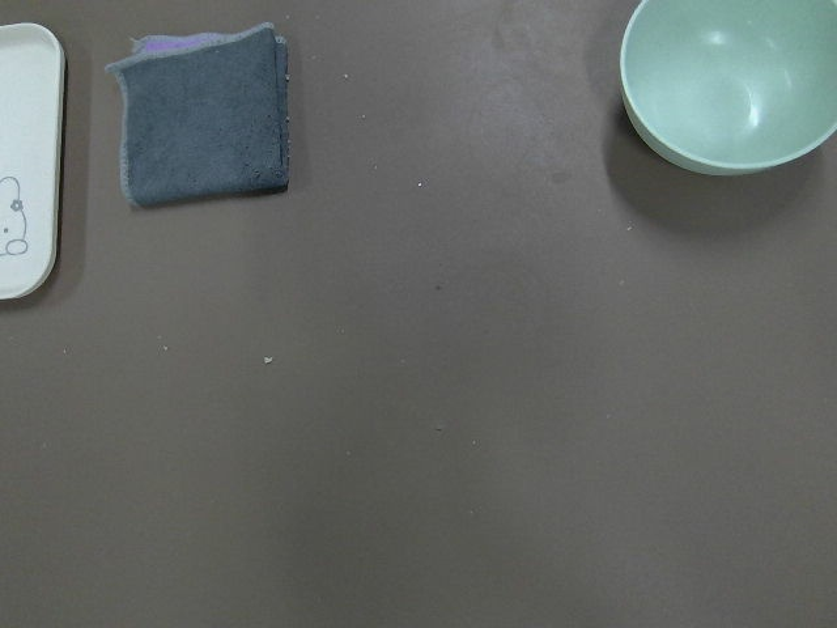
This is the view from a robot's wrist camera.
**Given that the green bowl at (730,79) won't move, must the grey cloth at (204,121) go left or right to reach it?**
right

**Is the grey cloth at (204,121) narrow enough to fit between gripper fingers that open to 9 cm? Answer yes or no.**
no

